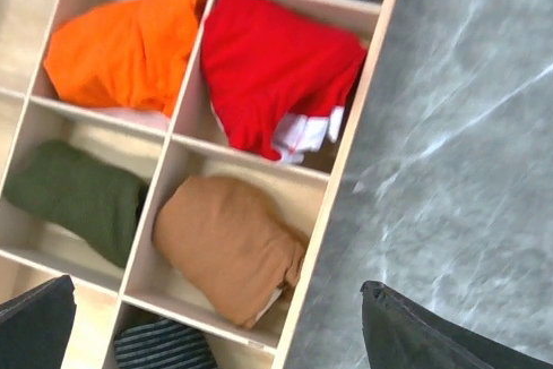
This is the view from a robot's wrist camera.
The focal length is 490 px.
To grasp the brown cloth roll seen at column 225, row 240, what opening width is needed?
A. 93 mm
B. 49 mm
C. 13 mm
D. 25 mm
A
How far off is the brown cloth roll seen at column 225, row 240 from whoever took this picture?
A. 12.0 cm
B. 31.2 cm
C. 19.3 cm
B
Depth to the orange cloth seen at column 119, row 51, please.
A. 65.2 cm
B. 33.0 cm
B
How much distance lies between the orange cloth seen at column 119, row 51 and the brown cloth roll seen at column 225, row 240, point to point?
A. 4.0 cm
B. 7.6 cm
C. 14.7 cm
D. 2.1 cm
C
